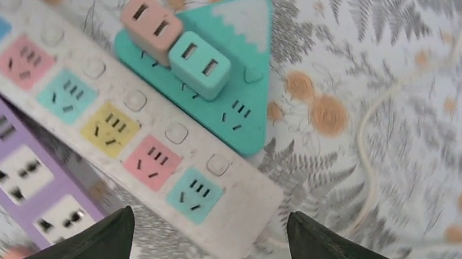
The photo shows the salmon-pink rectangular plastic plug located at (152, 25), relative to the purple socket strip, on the right.
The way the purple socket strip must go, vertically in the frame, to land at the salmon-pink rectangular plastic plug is up.
